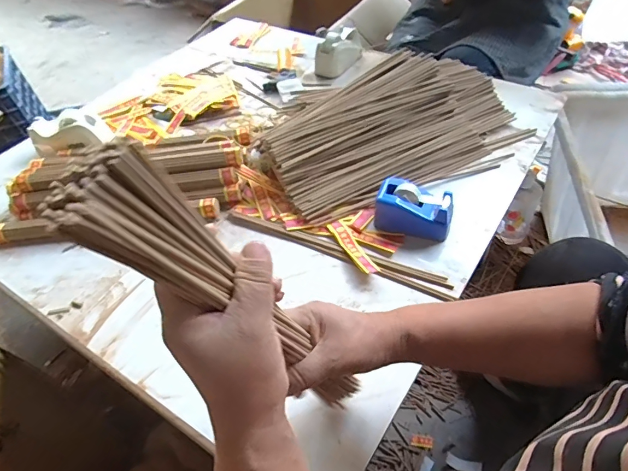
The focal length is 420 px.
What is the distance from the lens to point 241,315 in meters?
0.226

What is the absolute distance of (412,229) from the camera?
21.62 inches

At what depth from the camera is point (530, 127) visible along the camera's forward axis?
0.687 metres

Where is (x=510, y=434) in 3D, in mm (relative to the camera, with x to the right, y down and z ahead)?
(374, 379, 751)

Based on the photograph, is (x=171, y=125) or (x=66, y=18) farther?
(x=66, y=18)

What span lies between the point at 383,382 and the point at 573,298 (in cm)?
19.9

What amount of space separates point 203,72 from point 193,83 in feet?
0.191

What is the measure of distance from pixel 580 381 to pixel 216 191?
49.0 cm

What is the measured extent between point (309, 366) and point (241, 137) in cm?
49.2

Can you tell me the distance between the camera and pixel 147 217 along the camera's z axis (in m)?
0.194

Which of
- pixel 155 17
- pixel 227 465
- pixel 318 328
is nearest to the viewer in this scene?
pixel 227 465

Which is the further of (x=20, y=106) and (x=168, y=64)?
(x=20, y=106)

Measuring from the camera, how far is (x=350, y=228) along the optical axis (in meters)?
0.568

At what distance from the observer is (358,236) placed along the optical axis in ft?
1.832

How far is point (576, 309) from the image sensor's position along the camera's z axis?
30.8 centimetres

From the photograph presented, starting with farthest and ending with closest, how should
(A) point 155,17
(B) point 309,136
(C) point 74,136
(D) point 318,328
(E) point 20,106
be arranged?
1. (A) point 155,17
2. (E) point 20,106
3. (C) point 74,136
4. (B) point 309,136
5. (D) point 318,328

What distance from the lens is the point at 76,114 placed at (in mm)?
725

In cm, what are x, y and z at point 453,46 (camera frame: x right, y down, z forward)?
(29.2, -38.9, 87.8)

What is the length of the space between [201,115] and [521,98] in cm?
56.6

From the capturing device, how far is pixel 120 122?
79.2 centimetres

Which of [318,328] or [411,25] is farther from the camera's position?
[411,25]

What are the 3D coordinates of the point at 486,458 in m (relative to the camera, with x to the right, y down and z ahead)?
(0.325, 0.420, 0.741)

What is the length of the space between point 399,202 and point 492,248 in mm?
603
